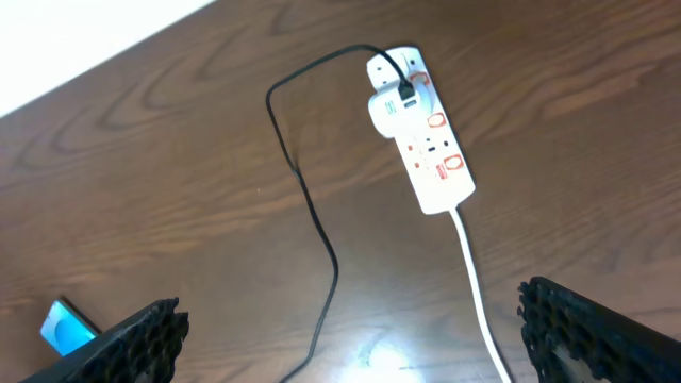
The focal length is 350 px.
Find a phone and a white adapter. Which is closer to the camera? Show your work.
Phone: at (67, 330), depth ≈ 54.2 cm
White adapter: at (410, 120), depth ≈ 38.1 cm
Compare the depths: 38.1 < 54.2
Closer to the camera: white adapter
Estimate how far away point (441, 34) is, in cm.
43.6
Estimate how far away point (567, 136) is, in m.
0.39
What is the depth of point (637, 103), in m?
0.37
